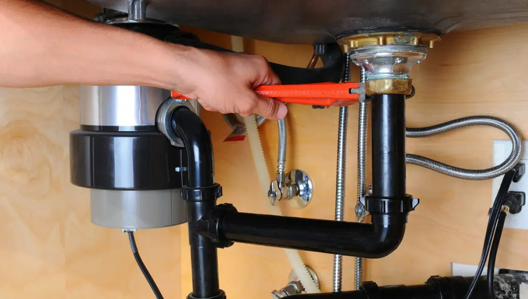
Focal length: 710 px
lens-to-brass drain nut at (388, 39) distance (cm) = 77
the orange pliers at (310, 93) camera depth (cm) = 78
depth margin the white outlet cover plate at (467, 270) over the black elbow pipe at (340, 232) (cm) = 20
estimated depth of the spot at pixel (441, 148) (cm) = 98
